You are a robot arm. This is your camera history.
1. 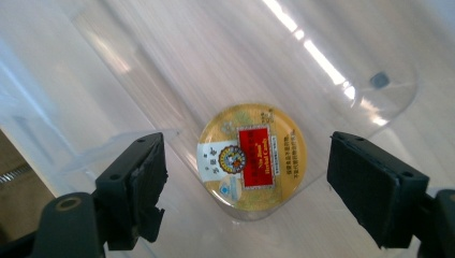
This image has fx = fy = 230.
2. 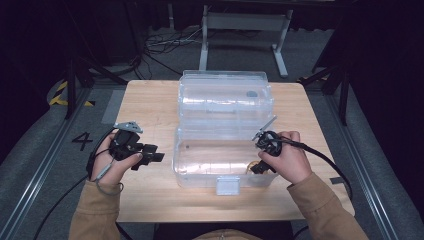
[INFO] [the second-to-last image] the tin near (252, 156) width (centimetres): 6.8
